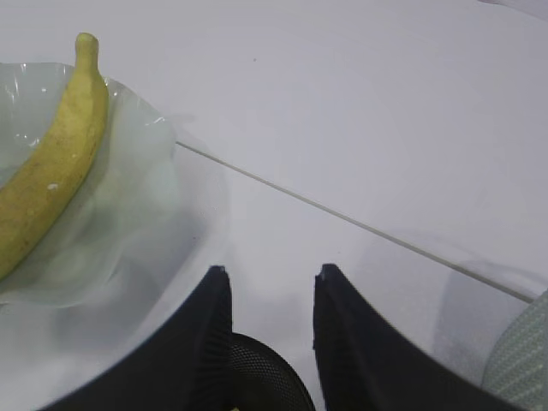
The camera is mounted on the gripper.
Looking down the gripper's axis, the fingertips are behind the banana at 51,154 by 7.9 in.
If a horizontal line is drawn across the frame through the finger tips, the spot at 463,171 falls above it.
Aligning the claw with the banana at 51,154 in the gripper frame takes 6.3 in left and 1.3 in down.
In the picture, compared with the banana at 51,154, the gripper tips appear lower.
